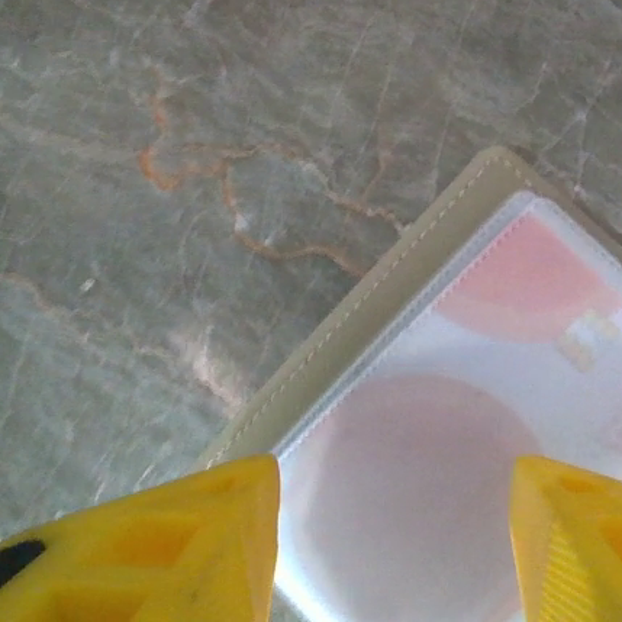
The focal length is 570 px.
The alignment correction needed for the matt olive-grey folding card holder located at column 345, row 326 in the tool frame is 0.012 meters left and 0.004 meters up.
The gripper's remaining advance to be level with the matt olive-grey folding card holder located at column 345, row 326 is 0.043 meters.
